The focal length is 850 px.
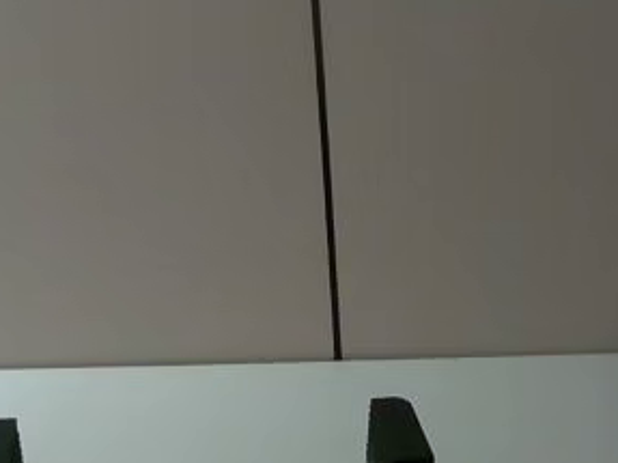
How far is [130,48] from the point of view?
1.451 feet

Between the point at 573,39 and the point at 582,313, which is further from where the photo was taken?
the point at 582,313

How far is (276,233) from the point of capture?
49.6 cm

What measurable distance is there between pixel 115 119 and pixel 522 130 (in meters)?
0.218

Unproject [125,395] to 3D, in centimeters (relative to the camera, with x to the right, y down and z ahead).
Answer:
(-11.2, 10.0, 51.5)

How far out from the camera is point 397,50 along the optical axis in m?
0.444

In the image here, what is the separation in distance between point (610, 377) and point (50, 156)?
0.341 meters

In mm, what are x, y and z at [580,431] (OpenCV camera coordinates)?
(140, 104, 476)

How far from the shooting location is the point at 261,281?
0.511m

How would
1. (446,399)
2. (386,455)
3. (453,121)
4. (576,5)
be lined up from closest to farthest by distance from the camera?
(386,455)
(576,5)
(453,121)
(446,399)

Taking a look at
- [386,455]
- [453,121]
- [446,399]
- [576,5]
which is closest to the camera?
[386,455]

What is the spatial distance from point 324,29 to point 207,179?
107 mm

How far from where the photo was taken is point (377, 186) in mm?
482

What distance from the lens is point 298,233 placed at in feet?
1.628

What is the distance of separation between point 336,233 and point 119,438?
0.171 meters

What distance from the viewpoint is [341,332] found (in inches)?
20.82

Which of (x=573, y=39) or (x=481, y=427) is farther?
(x=481, y=427)

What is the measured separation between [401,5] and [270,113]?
8.8 cm

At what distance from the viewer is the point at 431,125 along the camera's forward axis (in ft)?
1.523

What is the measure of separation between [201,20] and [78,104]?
0.085 metres

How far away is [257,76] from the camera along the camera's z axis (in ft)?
1.480

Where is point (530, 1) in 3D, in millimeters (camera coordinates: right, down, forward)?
(108, -114, 432)

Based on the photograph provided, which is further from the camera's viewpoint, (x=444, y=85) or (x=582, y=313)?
(x=582, y=313)
